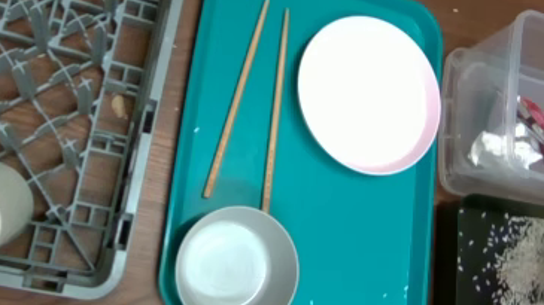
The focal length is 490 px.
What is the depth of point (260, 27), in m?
0.542
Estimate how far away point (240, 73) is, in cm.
53.0
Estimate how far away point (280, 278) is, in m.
0.480
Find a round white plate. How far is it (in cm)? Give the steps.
Location: (368, 94)
Opposite edges: (312, 39), (425, 151)
Size in the image = sqrt((425 - 312)**2 + (151 - 39)**2) = 159 px
True size ~ 18.6 cm
Depth = focal length * true size / size in the image = 490 * 18.6 / 159 = 57.3 cm
